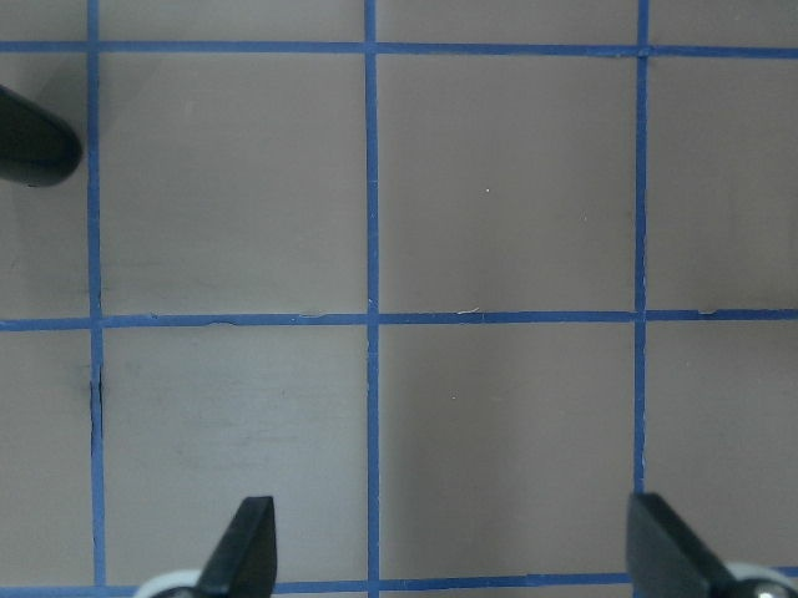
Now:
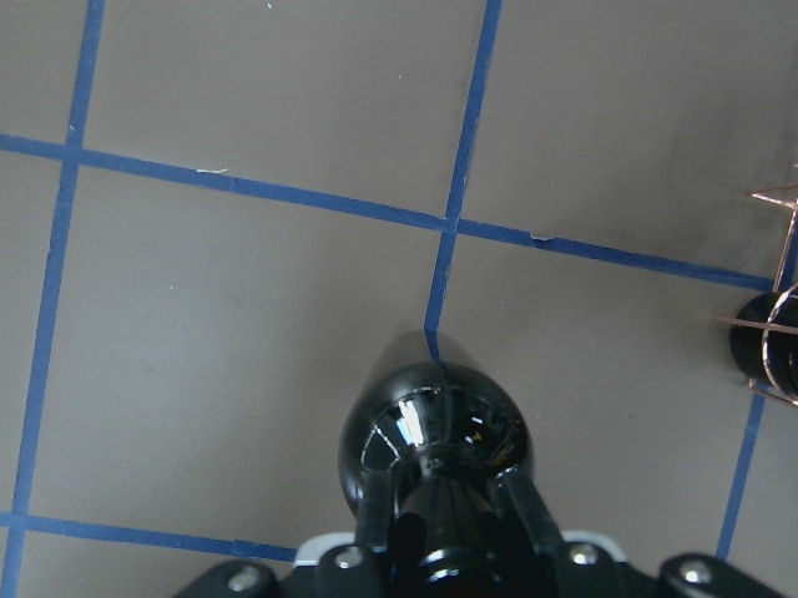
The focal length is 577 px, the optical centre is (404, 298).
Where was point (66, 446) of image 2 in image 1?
[398, 525]
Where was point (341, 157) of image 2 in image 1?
[554, 284]
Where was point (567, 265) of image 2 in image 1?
[730, 328]
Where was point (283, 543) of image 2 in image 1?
[561, 571]
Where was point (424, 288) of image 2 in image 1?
[630, 365]
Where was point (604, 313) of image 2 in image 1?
[764, 358]
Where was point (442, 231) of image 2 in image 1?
[635, 321]
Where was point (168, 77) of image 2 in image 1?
[429, 254]
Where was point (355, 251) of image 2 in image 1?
[576, 347]
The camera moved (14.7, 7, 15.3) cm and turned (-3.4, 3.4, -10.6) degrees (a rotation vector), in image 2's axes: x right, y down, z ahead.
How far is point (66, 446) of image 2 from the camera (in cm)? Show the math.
In image 1: (398, 525)
Lens distortion: small
Without the rotation = (398, 525) rotated by (3.4, -3.4, 10.6) degrees = (326, 479)
Parallax in x = 326 − 66 = 260 px
Pixels from centre = 326 − 404 = -78 px
Depth = (focal length × move right − pixels from centre × move ahead) / parallax = (577 × 14.7 − (-78) × 15.3) / 260 = (8481.9 − (-1193.4)) / 260 = 9675.3 / 260 = 37.2 cm
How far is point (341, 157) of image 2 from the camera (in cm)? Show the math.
In image 1: (554, 284)
Lens distortion: small
Without the rotation = (554, 284) rotated by (3.4, -3.4, 10.6) degrees = (522, 275)
Parallax in x = 522 − 341 = 181 px
Pixels from centre = 522 − 404 = 118 px
Depth = (focal length × move right − pixels from centre × move ahead) / parallax = (577 × 14.7 − 118 × 15.3) / 181 = (8481.9 − 1805.4) / 181 = 6676.5 / 181 = 36.9 cm
